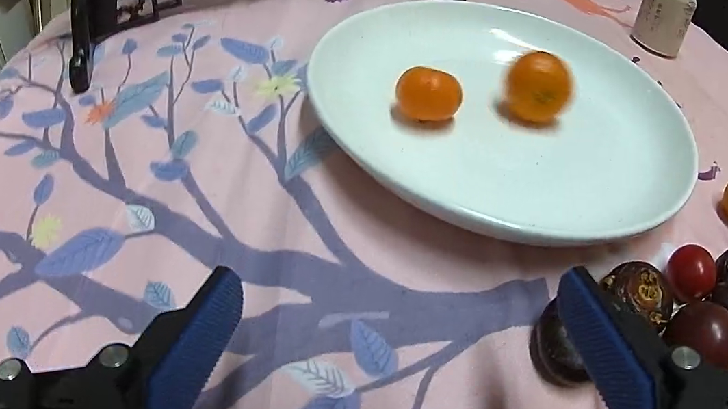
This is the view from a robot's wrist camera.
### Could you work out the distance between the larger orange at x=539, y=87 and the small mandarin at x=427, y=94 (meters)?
0.078 meters

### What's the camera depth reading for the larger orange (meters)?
0.257 meters

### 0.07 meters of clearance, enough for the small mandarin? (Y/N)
Y

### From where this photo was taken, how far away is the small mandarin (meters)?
0.235 meters

